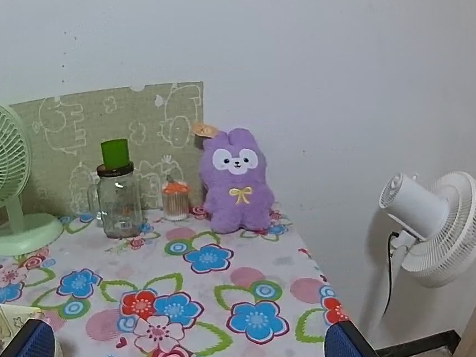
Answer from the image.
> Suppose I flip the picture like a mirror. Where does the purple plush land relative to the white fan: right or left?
right
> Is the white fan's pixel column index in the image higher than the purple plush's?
yes
